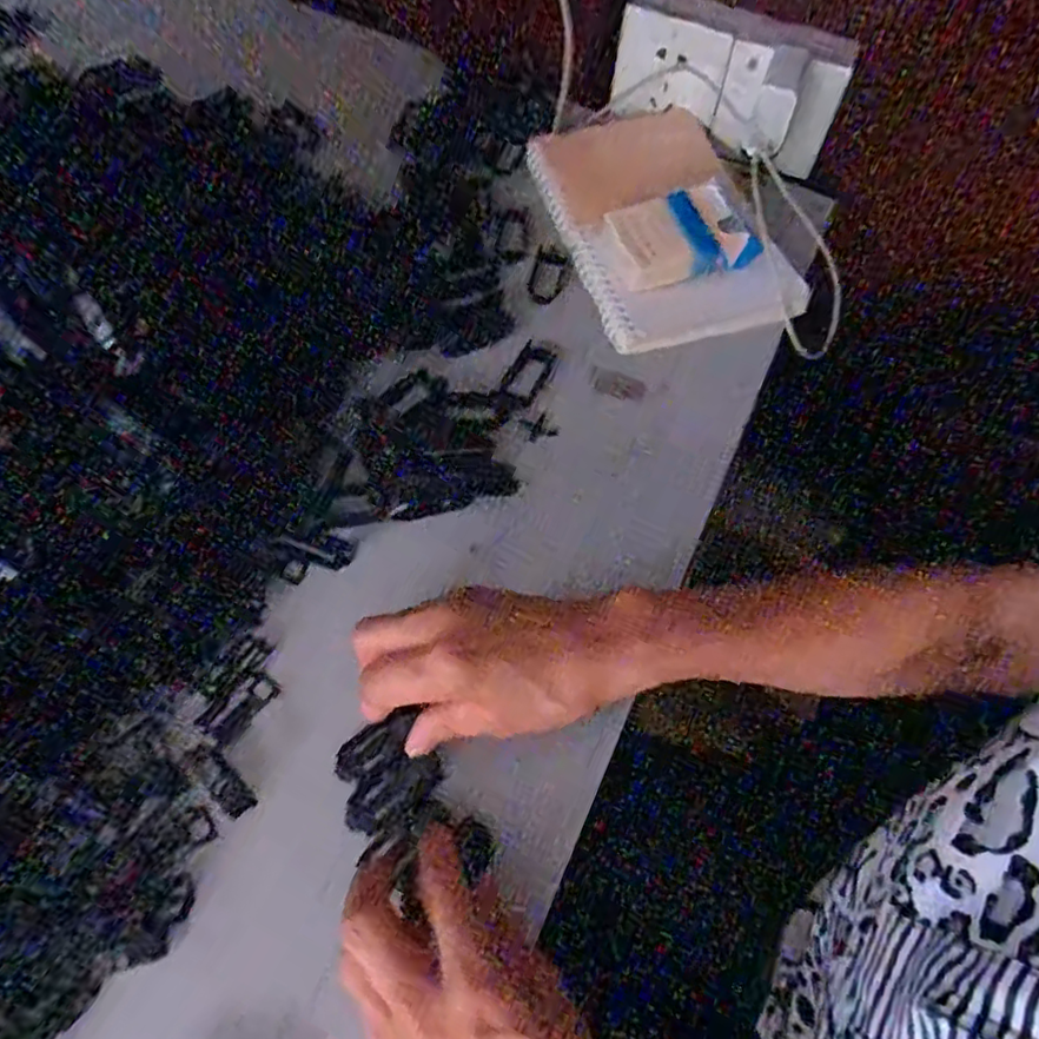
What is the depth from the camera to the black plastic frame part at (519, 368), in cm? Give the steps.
Edge pixels: (550, 346), (517, 400)
True size across the line of sight ~ 4.1 cm
Size in pixels = sqrt((550 - 517)**2 + (400 - 346)**2) = 63 px
Focal length ~ 710 px
Distance from the camera = focal length * true size / size in pixels = 710 * 4.1 / 63 = 46.2 cm
